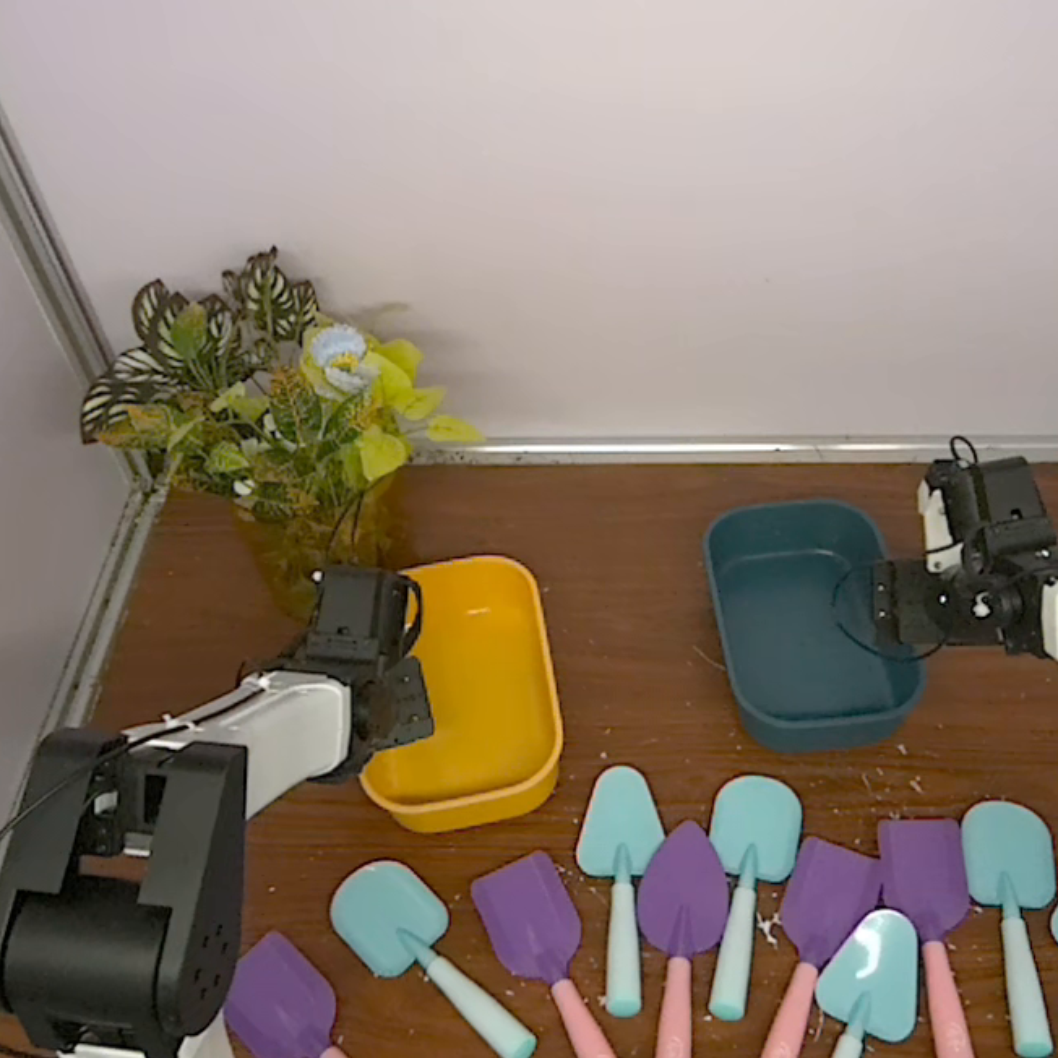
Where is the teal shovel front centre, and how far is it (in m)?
(875, 951), 0.883 m
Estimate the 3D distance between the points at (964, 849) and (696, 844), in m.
0.213
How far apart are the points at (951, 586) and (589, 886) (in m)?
0.366
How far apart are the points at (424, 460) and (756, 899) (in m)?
0.604
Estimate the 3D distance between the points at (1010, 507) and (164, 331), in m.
0.700
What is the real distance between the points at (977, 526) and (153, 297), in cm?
70.1
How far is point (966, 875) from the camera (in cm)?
91.7
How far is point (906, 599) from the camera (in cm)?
91.7
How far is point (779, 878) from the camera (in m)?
0.923
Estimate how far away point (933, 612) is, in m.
0.908
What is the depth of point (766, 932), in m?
0.903
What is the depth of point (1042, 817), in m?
0.949
